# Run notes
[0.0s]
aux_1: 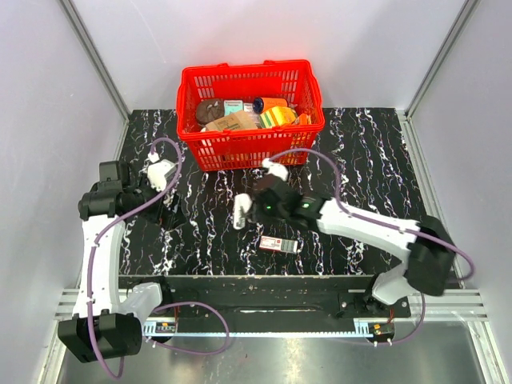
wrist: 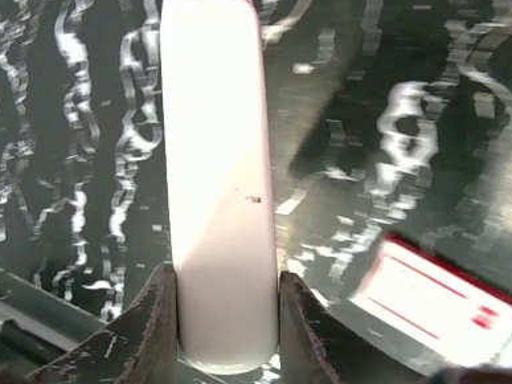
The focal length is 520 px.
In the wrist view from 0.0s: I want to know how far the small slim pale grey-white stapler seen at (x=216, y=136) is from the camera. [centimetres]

13.4 centimeters.

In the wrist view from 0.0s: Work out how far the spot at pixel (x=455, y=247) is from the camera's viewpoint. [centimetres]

25.8 centimeters.

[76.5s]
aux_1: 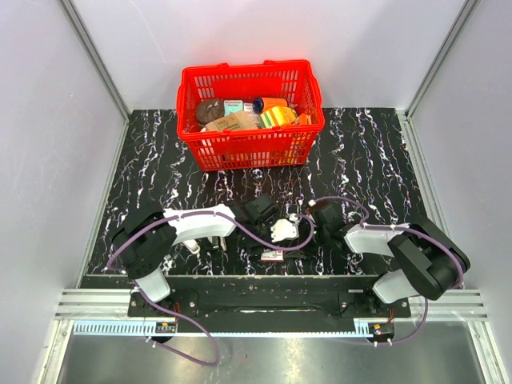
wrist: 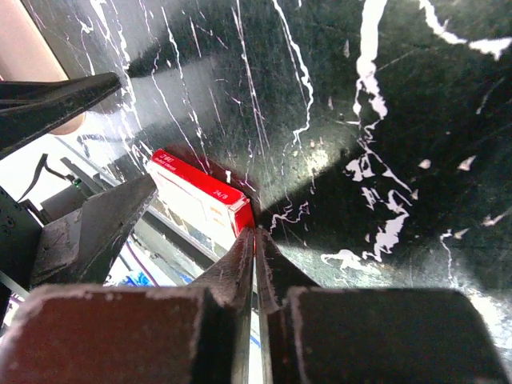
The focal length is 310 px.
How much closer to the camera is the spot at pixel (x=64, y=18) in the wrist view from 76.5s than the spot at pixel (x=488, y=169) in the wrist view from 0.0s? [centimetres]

7.7 centimeters.

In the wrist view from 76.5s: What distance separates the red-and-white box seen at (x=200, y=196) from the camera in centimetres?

15.1 centimeters.

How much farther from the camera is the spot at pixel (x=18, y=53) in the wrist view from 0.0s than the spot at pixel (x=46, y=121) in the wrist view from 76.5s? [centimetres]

22.9 centimeters.

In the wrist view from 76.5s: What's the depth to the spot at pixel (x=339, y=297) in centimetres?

3.5 centimeters.

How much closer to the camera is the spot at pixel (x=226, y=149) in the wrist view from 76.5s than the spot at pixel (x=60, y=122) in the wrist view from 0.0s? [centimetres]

21.9 centimeters.

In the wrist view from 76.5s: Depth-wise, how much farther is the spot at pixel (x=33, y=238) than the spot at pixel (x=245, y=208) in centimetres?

2.9 centimeters.

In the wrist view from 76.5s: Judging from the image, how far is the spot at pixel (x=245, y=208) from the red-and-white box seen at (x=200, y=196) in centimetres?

2.5 centimeters.

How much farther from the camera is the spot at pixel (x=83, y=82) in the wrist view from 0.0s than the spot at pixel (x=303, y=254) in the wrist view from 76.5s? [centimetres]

20.2 centimeters.

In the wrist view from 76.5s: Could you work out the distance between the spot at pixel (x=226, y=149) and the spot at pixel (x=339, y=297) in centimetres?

10.1 centimeters.

